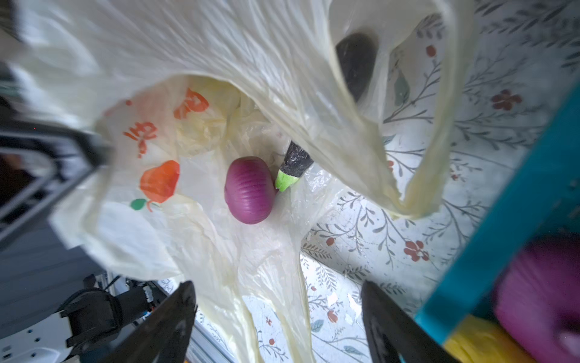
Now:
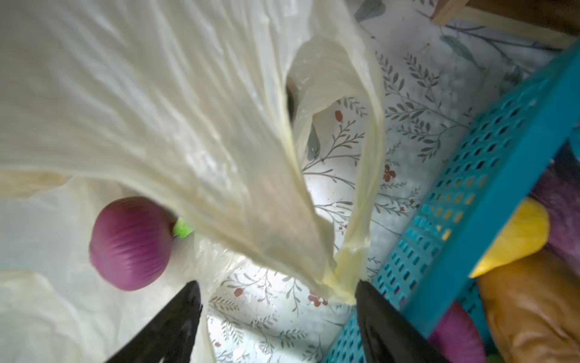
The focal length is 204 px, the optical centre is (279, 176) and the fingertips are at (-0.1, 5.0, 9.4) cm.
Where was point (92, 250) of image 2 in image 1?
[226, 189]
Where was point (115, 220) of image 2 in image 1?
[238, 167]
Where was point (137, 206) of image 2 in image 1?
[251, 161]
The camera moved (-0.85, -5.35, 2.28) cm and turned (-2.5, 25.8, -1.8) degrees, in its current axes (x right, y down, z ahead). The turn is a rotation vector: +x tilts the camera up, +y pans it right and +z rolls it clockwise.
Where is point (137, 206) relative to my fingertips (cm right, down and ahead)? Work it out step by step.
Match in image 1: (251, 161)
Lens distortion: small
Corrected for the turn = (251, 161) rotated by (2.5, -25.8, 1.8) degrees = (144, 145)
Shift in y = 145 - 206 = -61 px
Pixels from centre = 145 - 176 = -31 px
Depth = (focal length · move down - pixels from centre · move ahead) / shift = (204 · (-5.35) - (-31) · 2.28) / (-61) = (-1091.4 - (-70.68)) / (-61) = -1020.72 / (-61) = 16.7 cm
Right of the camera ≈ -11.6 cm
Down from the camera ≈ 2.3 cm
From the fingertips = (right, down, depth) - fingertips = (-11.6, 2.3, 16.7) - (-0.1, 5.0, 9.4) = (-11.5, -2.7, 7.3) cm
Between the fingers? no
